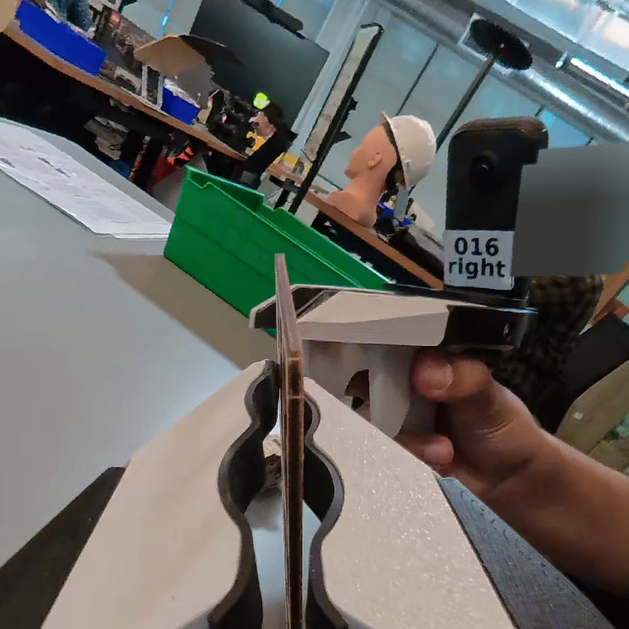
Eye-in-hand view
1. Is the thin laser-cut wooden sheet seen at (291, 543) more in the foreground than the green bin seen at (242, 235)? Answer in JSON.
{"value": true}
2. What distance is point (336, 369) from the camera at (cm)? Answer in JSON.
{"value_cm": 22.3}
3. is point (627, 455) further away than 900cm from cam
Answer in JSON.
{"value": false}
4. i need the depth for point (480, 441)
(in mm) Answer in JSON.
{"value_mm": 254}
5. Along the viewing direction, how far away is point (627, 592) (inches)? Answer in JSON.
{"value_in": 11.7}
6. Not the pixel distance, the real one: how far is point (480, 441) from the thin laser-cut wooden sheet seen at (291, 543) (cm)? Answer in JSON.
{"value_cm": 15.8}
